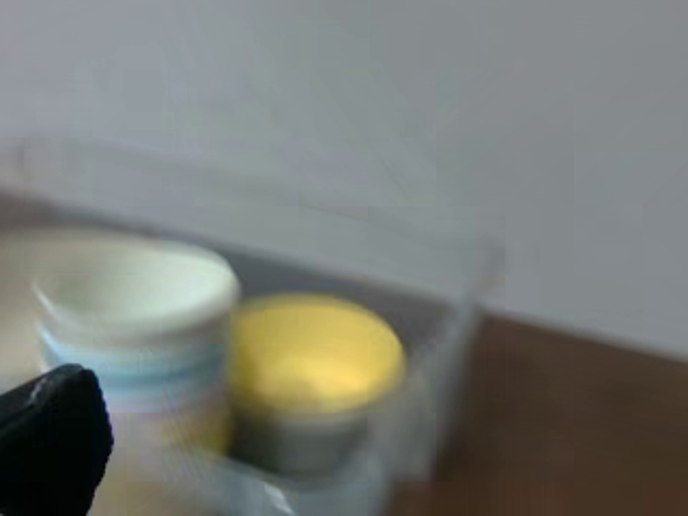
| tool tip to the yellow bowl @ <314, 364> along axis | 27.9cm. |
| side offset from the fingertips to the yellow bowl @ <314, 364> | 7.5cm to the left. |
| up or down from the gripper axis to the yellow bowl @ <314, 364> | Down. |
